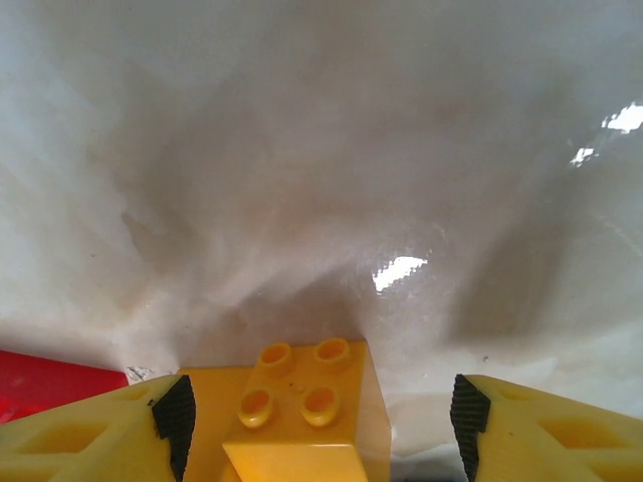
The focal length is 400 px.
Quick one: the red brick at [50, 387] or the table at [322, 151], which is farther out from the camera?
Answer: The red brick
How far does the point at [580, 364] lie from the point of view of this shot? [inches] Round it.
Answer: Around 4 in
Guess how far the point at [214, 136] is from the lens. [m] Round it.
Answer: Around 0.09 m
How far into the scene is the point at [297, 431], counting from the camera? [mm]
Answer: Around 86 mm
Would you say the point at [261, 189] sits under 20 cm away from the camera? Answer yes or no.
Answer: Yes
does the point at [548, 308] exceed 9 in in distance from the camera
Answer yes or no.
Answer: No
